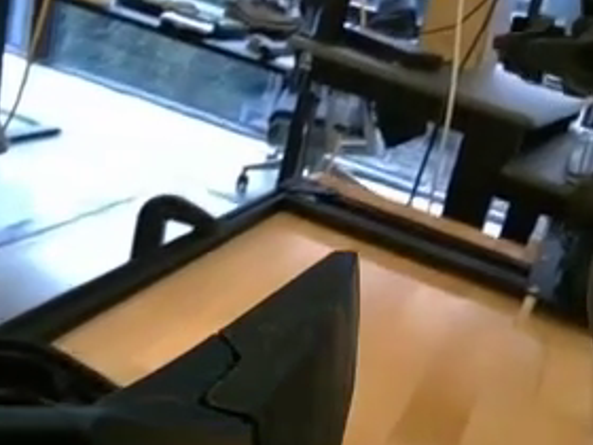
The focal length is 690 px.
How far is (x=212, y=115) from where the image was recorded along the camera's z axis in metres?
3.73

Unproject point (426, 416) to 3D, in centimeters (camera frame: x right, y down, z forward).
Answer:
(10.0, 14.7, 52.4)

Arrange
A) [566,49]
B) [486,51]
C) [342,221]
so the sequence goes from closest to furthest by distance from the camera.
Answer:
[566,49]
[342,221]
[486,51]

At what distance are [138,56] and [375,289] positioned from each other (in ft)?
10.88

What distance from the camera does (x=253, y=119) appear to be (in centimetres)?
367.0

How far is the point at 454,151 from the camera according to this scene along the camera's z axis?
1.07 meters

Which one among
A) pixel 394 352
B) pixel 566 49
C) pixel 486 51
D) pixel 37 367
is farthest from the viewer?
pixel 486 51

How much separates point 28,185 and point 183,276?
7.843ft

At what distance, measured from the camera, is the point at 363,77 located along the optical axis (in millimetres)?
1143

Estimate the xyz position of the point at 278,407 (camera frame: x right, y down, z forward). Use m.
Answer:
(-0.001, 0.017, 0.065)

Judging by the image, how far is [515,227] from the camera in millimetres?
1048

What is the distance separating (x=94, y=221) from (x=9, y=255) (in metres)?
0.39

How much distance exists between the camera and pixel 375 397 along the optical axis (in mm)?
537

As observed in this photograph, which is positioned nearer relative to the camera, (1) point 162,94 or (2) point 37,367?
(2) point 37,367

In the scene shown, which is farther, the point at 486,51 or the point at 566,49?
the point at 486,51

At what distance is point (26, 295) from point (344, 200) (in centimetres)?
154.5

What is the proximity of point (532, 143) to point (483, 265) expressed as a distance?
437 mm

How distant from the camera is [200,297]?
0.62 meters

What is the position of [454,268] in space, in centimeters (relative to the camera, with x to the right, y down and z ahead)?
(18.0, 5.2, 76.7)

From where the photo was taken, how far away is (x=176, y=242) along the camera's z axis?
67.3cm

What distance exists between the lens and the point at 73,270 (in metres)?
2.33

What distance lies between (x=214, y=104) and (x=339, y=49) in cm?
261.1

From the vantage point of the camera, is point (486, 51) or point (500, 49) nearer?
point (500, 49)
